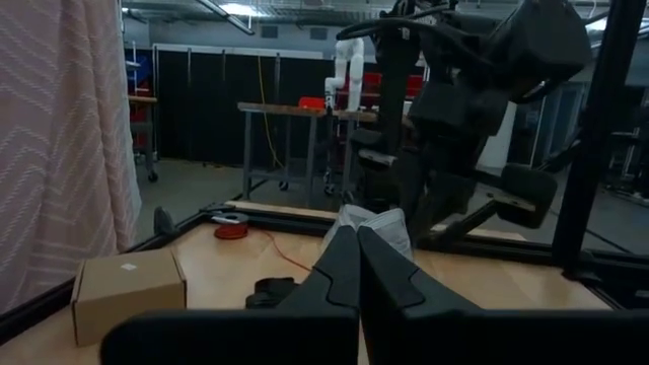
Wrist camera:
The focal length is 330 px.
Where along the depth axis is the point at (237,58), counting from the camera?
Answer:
463.8 centimetres.
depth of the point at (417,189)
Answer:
29.5 centimetres.
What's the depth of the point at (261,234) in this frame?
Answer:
66.3 centimetres.
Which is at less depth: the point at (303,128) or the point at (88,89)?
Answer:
The point at (88,89).
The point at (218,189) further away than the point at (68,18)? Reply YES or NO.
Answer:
YES.
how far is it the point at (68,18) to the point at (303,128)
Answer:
280.9 centimetres.
